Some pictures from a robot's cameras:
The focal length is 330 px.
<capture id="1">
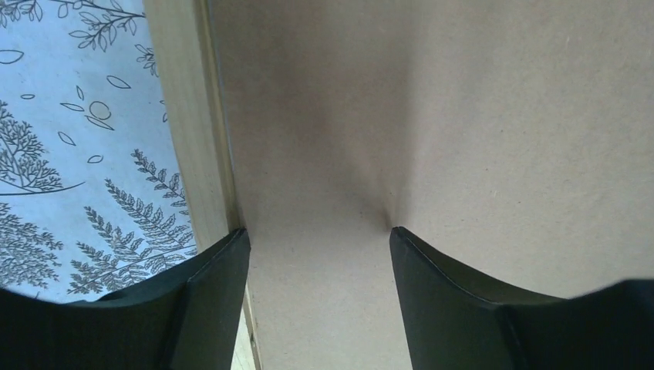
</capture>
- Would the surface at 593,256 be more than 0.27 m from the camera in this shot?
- no
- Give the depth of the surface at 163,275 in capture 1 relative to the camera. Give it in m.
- 0.090 m
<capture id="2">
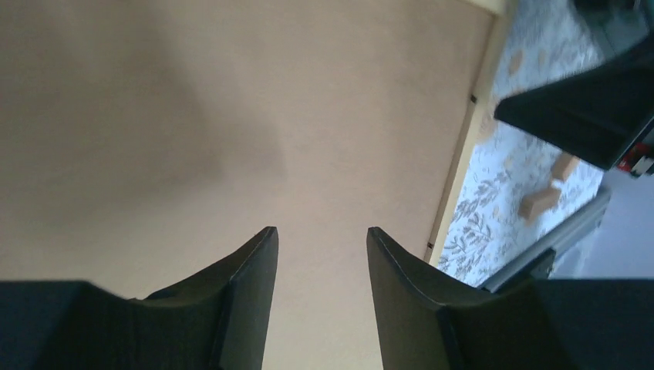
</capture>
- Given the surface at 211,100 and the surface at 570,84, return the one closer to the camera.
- the surface at 211,100
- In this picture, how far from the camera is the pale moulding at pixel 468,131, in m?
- 0.281 m
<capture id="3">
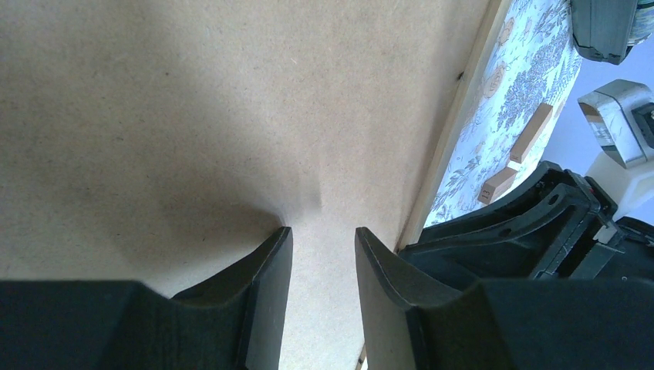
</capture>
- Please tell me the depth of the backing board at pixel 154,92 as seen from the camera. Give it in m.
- 0.083 m
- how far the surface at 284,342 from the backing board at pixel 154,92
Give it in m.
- 0.159 m
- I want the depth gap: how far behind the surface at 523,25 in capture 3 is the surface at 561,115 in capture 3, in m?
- 0.336 m
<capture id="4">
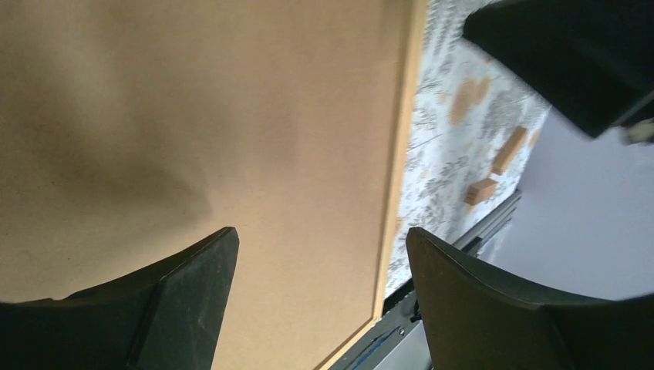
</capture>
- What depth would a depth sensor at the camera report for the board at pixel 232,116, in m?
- 0.148 m
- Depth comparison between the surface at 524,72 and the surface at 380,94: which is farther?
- the surface at 380,94
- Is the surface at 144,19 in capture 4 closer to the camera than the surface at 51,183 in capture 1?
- yes
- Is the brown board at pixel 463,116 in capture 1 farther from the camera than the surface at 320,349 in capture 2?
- no
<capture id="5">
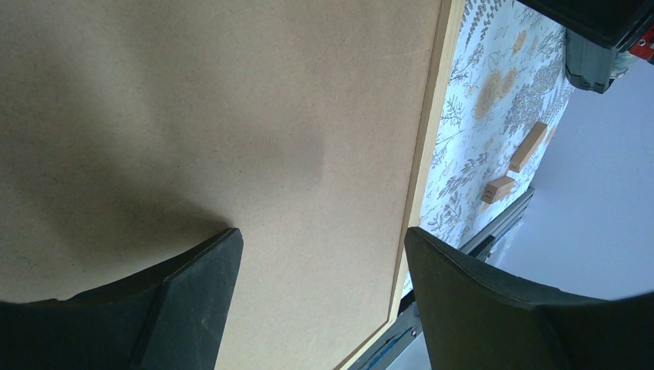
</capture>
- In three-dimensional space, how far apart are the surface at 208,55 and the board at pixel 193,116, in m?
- 0.021 m
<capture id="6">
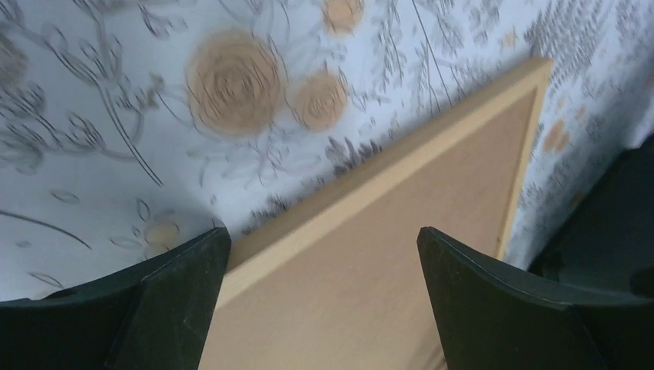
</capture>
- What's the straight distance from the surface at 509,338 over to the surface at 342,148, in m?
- 0.113 m
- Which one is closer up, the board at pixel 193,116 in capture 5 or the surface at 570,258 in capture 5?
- the board at pixel 193,116 in capture 5
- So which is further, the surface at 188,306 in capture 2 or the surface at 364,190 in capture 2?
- the surface at 364,190 in capture 2
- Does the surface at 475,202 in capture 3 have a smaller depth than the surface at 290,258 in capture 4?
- no
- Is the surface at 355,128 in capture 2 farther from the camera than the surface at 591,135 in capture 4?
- yes
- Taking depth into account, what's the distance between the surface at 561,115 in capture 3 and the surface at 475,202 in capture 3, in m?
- 0.352 m
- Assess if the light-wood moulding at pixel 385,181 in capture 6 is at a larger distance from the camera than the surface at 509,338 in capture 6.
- yes
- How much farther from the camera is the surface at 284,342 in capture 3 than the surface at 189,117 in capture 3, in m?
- 0.100 m
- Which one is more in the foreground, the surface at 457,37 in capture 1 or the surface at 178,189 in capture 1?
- the surface at 457,37 in capture 1
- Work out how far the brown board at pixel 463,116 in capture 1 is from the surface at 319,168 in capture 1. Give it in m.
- 0.061 m
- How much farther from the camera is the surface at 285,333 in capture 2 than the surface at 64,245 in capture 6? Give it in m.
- 0.135 m
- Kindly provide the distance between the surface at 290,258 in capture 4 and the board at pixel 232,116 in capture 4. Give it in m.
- 0.110 m
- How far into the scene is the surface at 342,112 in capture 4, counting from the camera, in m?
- 0.196 m
